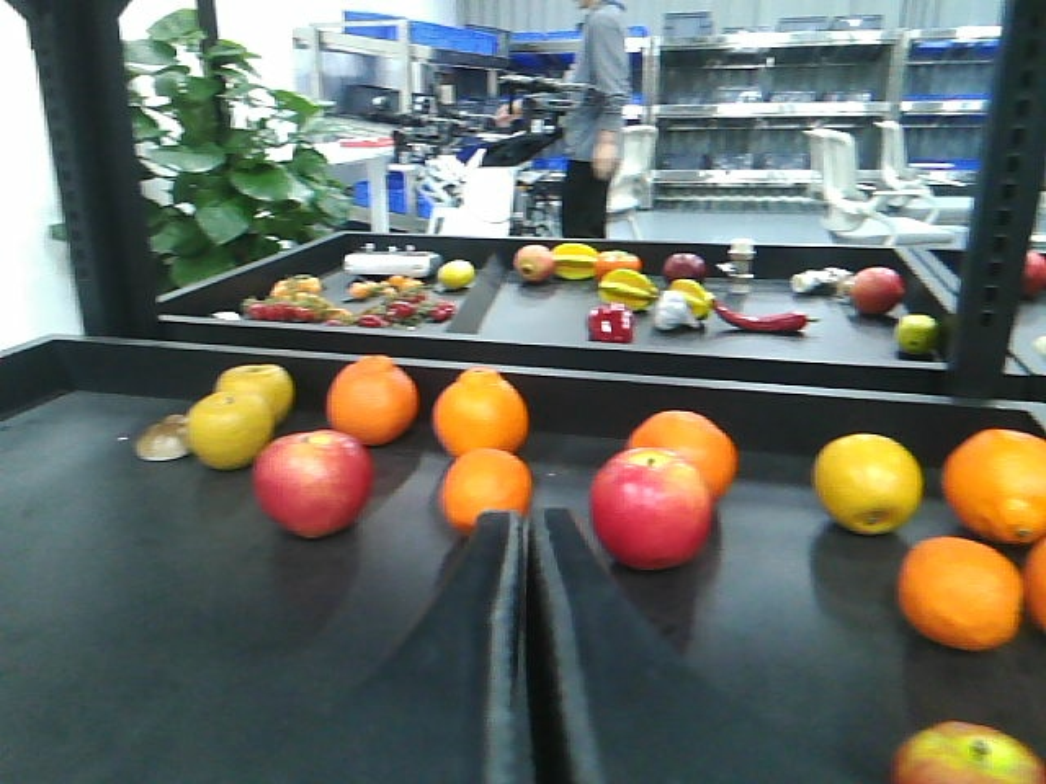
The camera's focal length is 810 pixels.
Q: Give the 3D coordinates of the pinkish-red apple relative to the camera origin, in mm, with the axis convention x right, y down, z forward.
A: (-169, 91, 670)
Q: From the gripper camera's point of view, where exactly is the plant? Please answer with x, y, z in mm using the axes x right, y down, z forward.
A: (-812, -535, 2355)
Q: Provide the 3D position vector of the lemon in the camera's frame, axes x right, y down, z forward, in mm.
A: (286, 88, 667)
